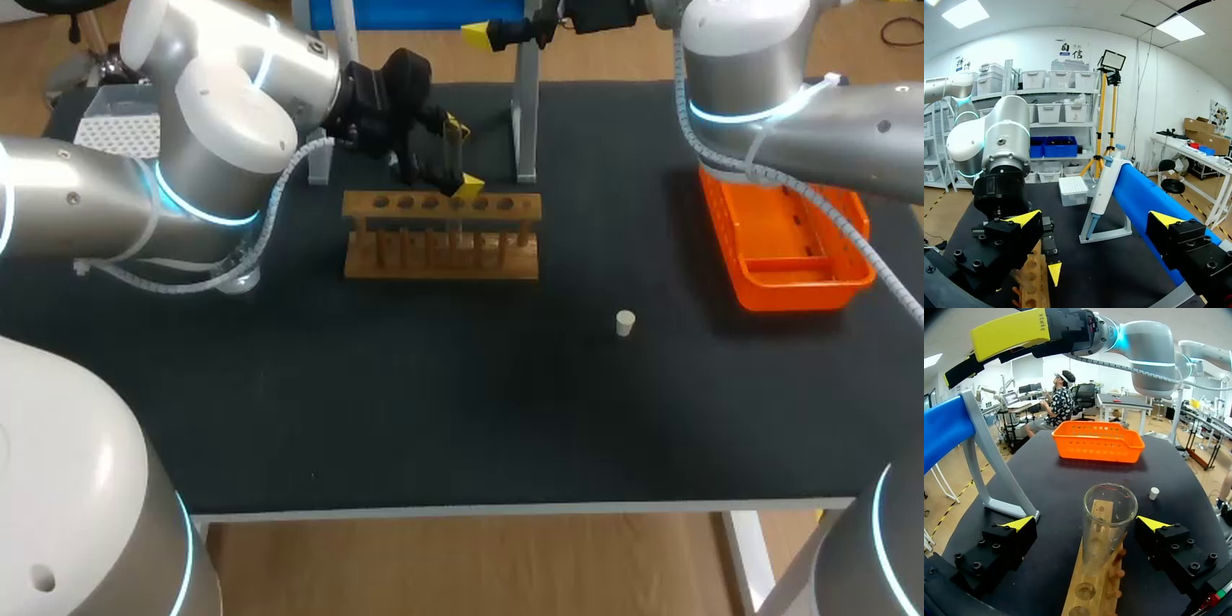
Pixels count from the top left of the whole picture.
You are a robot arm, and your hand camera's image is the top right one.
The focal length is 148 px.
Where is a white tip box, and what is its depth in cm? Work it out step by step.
Location: (1071, 189)
Endpoints: (1060, 192), (1088, 189)
Span in pixels = sqrt((1088 - 1060)**2 + (192 - 189)**2) = 28 px
Real span ~ 10.8 cm
Depth = focal length * real span / span in pixels = 148 * 10.8 / 28 = 57.1 cm
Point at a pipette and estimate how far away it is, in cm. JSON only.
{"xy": [1103, 189], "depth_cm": 27.1}
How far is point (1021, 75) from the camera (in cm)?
172.3
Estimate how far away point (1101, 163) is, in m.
1.868
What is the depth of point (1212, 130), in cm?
277.1
